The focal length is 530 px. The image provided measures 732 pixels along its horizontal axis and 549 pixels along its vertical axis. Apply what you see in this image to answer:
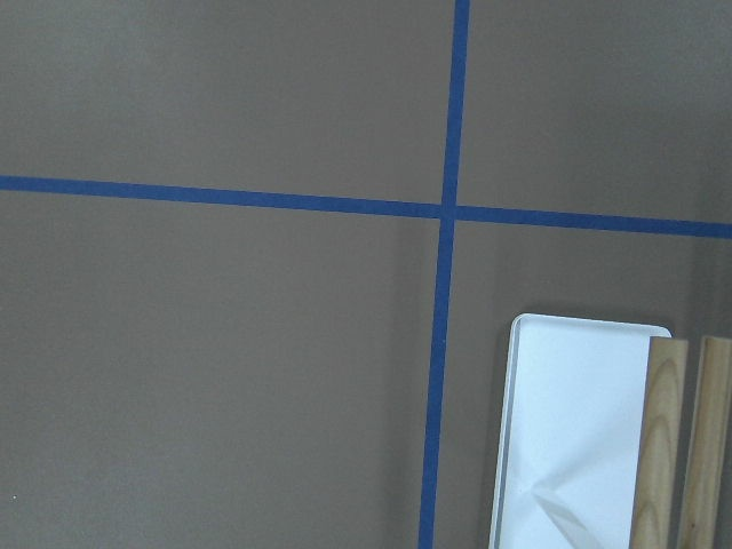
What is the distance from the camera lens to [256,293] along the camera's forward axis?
367 millimetres

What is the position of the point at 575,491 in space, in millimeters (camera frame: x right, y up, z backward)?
(142, -145, -361)

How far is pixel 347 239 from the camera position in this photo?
0.366m

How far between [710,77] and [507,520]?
0.333 metres

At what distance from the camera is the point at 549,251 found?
14.31 inches

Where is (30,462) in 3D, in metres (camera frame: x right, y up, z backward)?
(-0.235, -0.129, -0.369)

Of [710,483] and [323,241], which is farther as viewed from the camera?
[323,241]

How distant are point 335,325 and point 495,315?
0.110 metres

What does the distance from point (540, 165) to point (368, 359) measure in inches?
6.98

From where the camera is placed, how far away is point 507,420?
362 millimetres

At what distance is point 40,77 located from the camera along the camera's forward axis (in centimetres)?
37.0

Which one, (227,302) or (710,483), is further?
(227,302)

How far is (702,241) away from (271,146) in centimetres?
30.2

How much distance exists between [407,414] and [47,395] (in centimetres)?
25.1

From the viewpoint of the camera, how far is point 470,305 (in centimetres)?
36.4

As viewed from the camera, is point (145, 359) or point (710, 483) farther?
point (145, 359)

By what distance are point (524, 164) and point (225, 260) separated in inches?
8.47

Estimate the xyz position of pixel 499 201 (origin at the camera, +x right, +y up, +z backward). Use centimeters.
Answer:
(9.1, 5.2, -36.4)

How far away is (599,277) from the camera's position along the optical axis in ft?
1.190

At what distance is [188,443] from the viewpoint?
367 millimetres

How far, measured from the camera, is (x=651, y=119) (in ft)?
1.187
